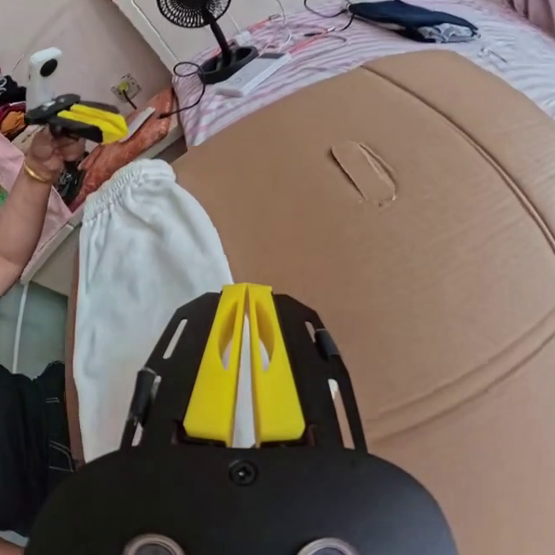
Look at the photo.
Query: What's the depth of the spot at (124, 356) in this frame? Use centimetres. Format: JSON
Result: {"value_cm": 30.7}
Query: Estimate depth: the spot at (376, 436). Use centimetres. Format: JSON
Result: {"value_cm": 21.6}
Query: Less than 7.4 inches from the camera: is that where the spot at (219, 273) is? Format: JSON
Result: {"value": false}
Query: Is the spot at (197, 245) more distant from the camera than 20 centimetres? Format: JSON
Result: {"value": true}
